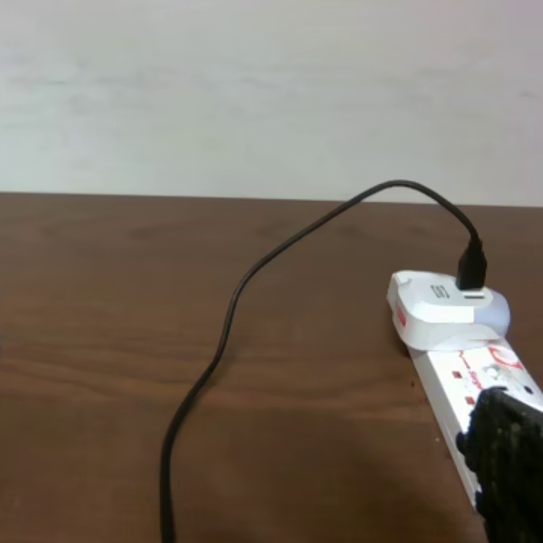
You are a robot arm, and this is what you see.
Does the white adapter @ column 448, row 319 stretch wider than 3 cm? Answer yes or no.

yes

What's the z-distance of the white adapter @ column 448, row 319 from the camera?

Its depth is about 0.320 m.

